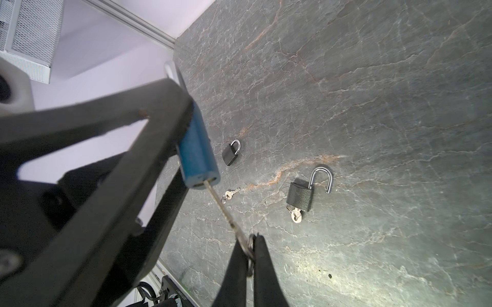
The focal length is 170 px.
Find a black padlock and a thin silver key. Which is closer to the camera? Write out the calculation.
Black padlock: at (229, 154), depth ≈ 34.6 cm
Thin silver key: at (241, 238), depth ≈ 8.8 cm
Comparison: 8.8 < 34.6
Closer to the camera: thin silver key
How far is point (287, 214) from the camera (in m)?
0.254
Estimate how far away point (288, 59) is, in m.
0.287
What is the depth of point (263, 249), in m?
0.076
